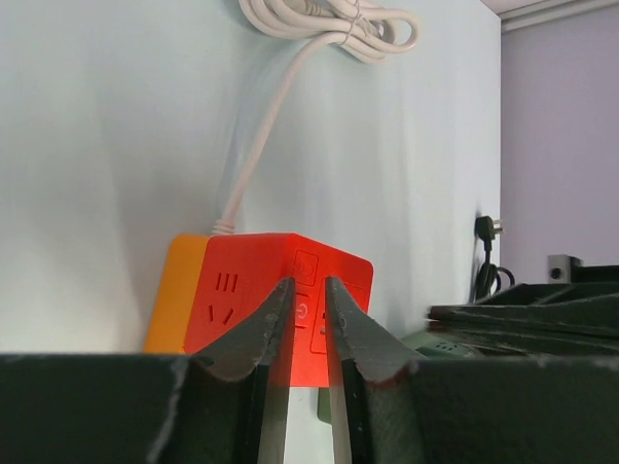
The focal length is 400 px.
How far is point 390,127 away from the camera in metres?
0.398

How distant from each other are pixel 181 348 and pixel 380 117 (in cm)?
28.7

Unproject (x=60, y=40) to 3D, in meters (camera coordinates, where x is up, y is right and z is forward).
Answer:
(0.078, -0.102, 0.165)

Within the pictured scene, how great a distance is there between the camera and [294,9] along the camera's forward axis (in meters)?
0.253

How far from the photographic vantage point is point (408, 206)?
0.437m

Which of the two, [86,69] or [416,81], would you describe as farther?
[416,81]

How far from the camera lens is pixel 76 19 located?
0.169 metres

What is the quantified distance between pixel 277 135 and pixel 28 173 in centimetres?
15.2

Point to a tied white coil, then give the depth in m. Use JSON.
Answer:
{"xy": [330, 15], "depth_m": 0.279}

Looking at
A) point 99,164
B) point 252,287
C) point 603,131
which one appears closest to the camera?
point 252,287

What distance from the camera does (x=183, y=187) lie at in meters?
0.217

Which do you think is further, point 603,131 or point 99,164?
point 603,131

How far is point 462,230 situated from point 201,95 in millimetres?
452

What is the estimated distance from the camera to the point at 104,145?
0.183 metres

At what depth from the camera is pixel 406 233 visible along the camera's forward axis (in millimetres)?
436

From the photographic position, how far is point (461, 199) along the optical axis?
562mm

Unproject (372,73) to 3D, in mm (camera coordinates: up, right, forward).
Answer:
(144, 57, 366)

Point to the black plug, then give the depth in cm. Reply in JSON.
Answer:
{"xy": [484, 227], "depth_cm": 61.4}

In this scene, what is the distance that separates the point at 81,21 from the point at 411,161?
0.339 m
